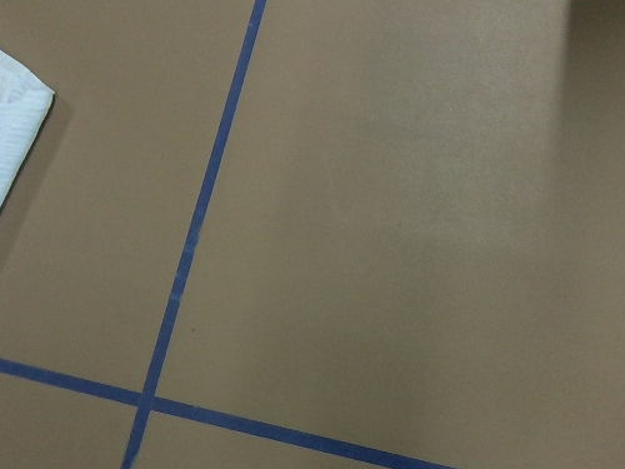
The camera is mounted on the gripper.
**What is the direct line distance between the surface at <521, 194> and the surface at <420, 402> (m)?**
approx. 0.169 meters

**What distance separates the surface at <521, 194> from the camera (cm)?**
approx. 42.6 centimeters

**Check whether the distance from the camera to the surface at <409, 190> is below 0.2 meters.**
nope

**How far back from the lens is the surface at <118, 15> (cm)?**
approx. 51.7 centimeters

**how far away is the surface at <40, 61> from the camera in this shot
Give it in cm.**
approx. 51.7 centimeters

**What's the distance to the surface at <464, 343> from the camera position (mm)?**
approx. 405 millimeters

